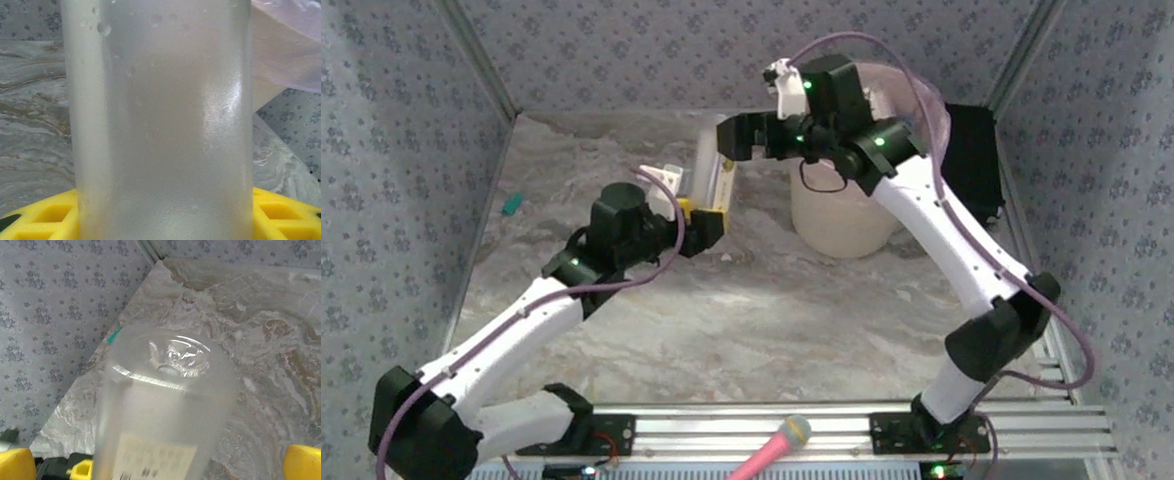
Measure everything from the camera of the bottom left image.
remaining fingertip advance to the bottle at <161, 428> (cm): 1.8
